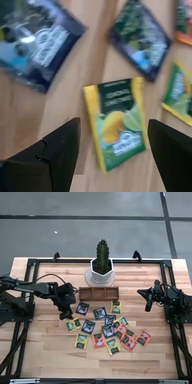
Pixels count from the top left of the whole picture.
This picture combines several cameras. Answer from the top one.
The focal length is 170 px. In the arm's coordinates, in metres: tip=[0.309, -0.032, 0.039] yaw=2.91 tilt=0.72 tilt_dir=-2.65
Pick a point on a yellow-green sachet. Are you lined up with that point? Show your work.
Yellow-green sachet: at (114, 125)
Where the gripper would land if it went straight down: (89, 124)
Offset right in the picture ≈ 0.026 m
Offset up in the picture ≈ -0.002 m
Picture right, in the arm's axes = (cos(yaw), sin(yaw)) = (cos(2.91), sin(2.91)) = (-0.973, 0.230)
Picture up, in the arm's axes = (-sin(yaw), cos(yaw)) = (-0.230, -0.973)
Move = offset right × picture right + offset up × picture up = 0.026 × (-0.973, 0.230) + (-0.002) × (-0.230, -0.973) = (-0.025, 0.008) m
New position = tip + move = (0.309, -0.032) + (-0.025, 0.008) = (0.284, -0.024) m
Distance to move = √((-0.025)² + 0.008²) = 0.026 m
Lined up (within 0.02 m)? 0.026 ≥ 0.02, so no
